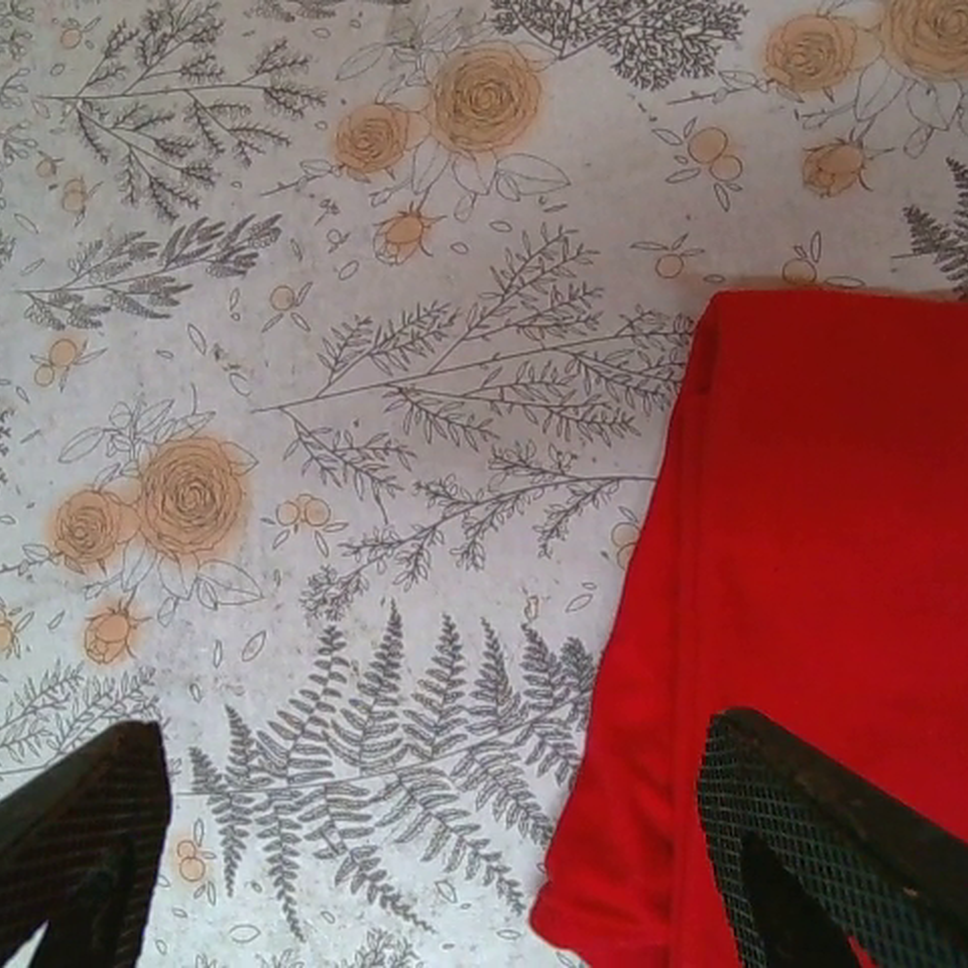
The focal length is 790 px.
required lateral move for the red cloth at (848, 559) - Right.
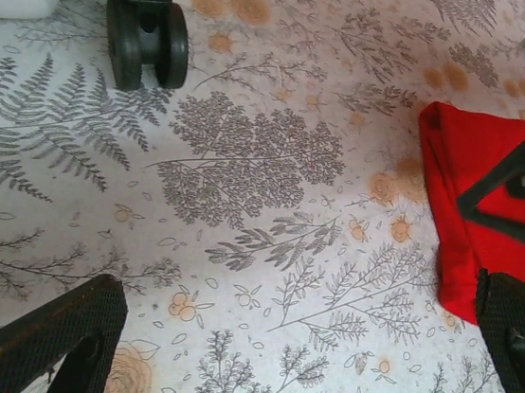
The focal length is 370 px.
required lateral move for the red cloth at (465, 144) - Right.
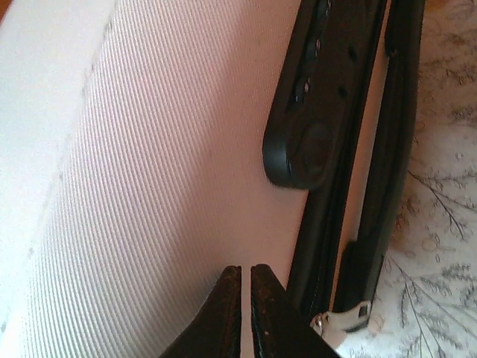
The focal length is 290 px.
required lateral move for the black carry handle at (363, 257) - Right.
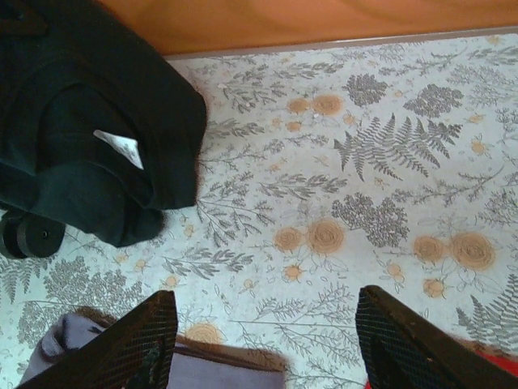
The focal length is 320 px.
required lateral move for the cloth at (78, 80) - Left.
